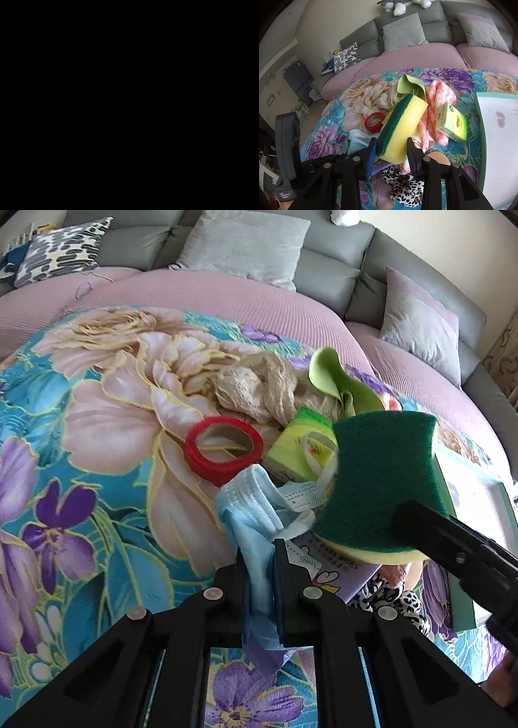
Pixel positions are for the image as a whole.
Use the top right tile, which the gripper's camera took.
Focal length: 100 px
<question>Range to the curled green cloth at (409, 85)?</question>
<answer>0.216 meters</answer>
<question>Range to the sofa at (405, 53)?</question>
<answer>0.554 meters</answer>
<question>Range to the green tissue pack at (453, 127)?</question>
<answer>0.125 meters</answer>
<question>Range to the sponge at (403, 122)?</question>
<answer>0.115 meters</answer>
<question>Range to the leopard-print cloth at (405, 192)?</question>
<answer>0.094 meters</answer>
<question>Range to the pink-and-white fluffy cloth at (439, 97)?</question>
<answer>0.166 meters</answer>
